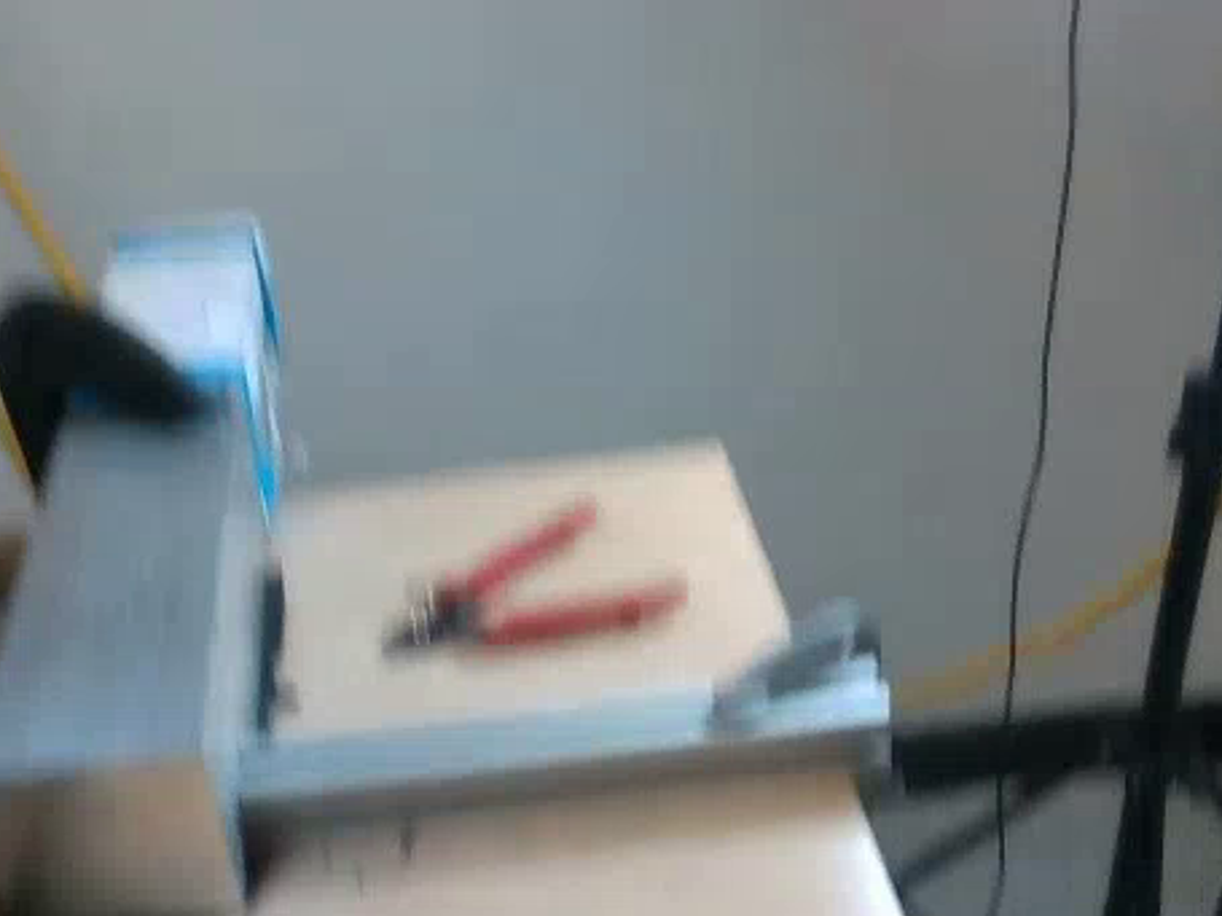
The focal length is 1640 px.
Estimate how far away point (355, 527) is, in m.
0.811
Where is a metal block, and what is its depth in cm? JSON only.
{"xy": [114, 718], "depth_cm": 55.5}
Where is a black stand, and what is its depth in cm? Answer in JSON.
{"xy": [1158, 750], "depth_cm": 107.4}
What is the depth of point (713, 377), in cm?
141.2
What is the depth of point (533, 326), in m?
1.371
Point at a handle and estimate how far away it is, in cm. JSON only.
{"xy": [627, 611], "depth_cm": 71.7}
